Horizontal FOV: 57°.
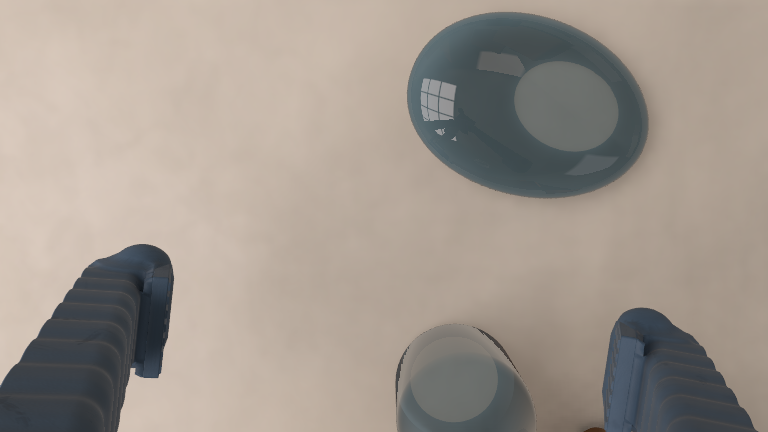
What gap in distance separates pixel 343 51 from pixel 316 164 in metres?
0.07

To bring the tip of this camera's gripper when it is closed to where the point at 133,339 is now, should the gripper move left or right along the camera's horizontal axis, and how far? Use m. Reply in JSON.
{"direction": "left", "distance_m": 0.089}

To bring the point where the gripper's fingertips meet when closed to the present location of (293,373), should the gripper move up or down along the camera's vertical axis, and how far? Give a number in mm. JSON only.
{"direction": "down", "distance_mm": 45}

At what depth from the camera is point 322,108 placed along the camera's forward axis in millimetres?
412

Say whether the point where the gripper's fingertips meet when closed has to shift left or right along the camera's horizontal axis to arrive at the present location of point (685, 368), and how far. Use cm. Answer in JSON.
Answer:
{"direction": "right", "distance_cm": 9.5}

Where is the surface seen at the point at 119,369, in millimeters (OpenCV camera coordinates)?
(-65, 38, 174)

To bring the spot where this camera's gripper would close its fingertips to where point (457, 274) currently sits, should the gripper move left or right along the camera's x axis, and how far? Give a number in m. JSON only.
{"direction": "right", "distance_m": 0.041}

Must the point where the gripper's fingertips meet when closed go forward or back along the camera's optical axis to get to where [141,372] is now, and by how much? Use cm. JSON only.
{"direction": "back", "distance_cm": 4.0}

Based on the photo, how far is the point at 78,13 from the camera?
40.9 centimetres

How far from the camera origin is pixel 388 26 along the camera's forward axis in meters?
0.41

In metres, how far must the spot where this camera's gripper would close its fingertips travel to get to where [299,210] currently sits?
0.14

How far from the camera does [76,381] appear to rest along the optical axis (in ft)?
0.49

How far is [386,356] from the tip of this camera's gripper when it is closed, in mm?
129

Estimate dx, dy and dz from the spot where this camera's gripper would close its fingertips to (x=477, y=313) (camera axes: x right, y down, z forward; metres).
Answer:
(0.053, 0.009, 0.121)

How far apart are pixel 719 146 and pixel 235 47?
286mm

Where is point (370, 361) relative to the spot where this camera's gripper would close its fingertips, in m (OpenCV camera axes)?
(-0.010, 0.038, 0.124)

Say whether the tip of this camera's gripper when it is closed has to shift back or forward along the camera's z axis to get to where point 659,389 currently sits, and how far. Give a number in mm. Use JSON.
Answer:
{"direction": "back", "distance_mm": 88}

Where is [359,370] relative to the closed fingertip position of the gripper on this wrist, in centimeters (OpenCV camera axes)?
(-1.7, 4.3, 12.5)

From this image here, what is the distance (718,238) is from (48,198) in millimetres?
393

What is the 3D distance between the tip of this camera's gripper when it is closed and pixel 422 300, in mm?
123
